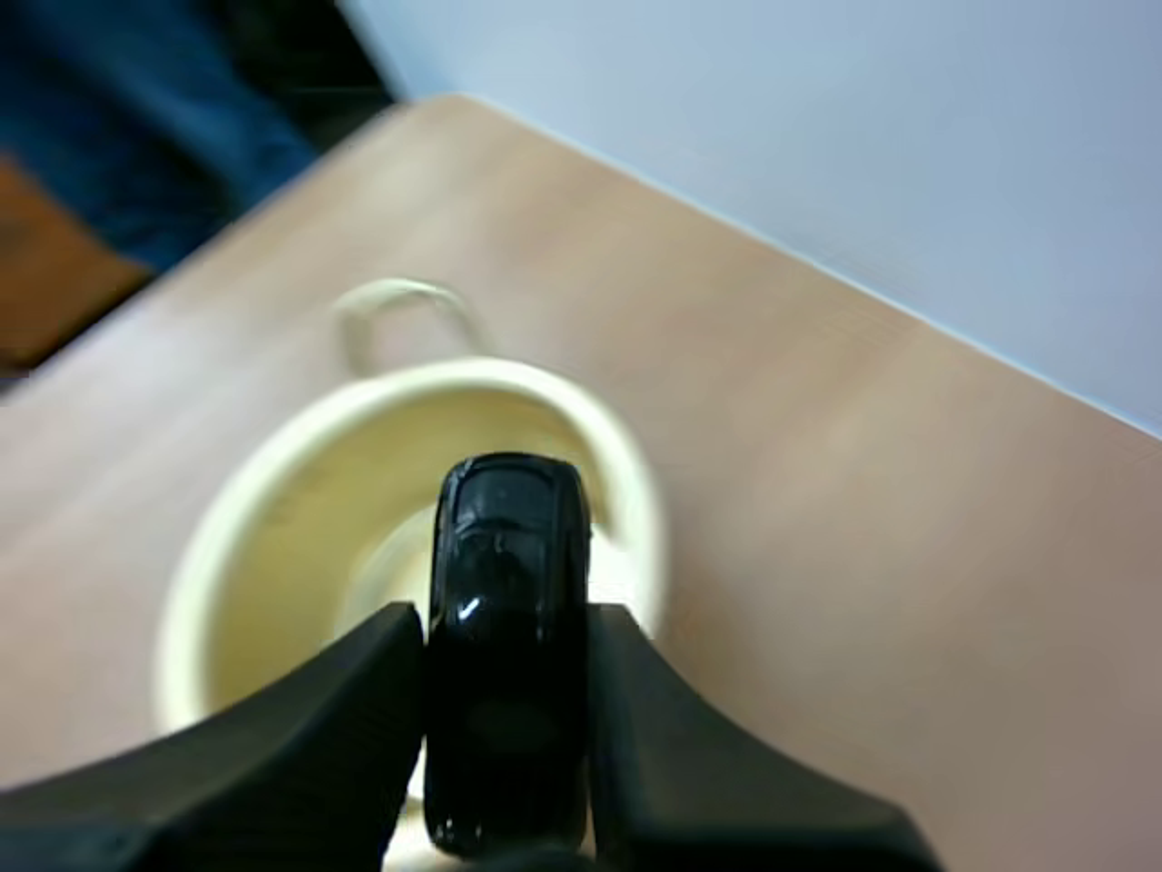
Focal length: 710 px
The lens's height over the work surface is 9.7 inches.
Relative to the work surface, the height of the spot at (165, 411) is 0.0 inches.
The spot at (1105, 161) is 3.8 inches above the work surface.
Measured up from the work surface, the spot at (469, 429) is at 2.3 inches.
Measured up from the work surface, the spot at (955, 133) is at 3.6 inches.
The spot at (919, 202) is 2.4 inches above the work surface.
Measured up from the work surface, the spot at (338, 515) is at 2.1 inches.
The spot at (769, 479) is 0.0 inches above the work surface.
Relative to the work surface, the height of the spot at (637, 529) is 2.9 inches.
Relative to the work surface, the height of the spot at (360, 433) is 2.8 inches.
